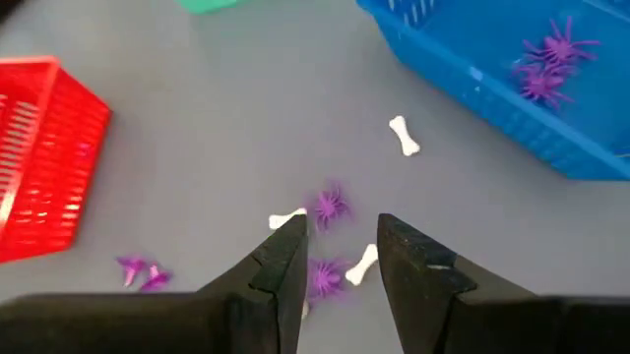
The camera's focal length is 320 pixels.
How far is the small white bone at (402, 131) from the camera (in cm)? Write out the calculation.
Physical size ~ 2.6 cm
Opposite edges: (395, 117), (413, 154)
Size in pixels = sqrt((413 - 395)**2 + (154 - 117)**2) = 41 px
Depth = focal length * physical size / size in pixels = 320 * 2.6 / 41 = 20.3 cm
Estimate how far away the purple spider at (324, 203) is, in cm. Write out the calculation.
Physical size ~ 1.9 cm
Opposite edges: (318, 195), (337, 218)
Size in pixels = sqrt((337 - 318)**2 + (218 - 195)**2) = 30 px
Depth = focal length * physical size / size in pixels = 320 * 1.9 / 30 = 20.3 cm
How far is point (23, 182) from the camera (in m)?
0.214
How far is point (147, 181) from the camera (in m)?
0.252
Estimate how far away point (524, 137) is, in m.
0.157
